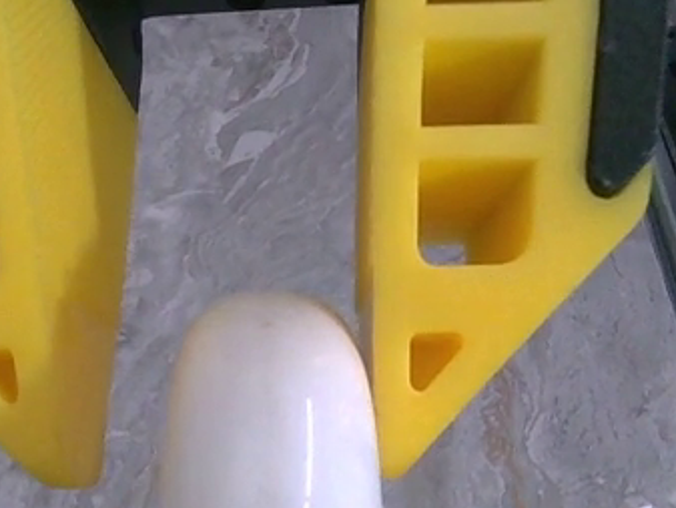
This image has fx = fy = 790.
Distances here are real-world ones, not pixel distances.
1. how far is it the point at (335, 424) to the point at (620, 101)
approx. 3.8 centimetres
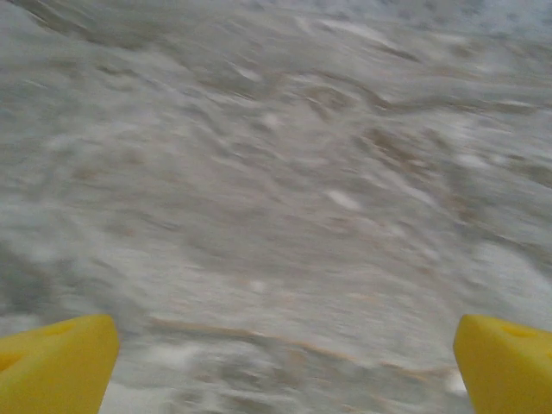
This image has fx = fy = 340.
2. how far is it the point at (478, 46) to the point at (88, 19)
approx. 48.5 centimetres
